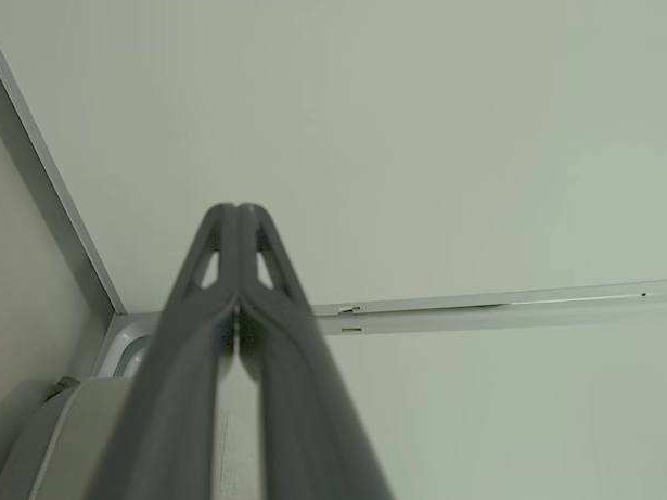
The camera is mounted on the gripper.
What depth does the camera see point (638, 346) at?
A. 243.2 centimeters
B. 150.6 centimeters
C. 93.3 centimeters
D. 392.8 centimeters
C. 93.3 centimeters

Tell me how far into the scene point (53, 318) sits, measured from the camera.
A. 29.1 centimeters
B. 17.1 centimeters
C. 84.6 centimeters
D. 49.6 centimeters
C. 84.6 centimeters

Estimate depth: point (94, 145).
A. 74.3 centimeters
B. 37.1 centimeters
A. 74.3 centimeters

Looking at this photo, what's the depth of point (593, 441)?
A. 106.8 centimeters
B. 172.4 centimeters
A. 106.8 centimeters

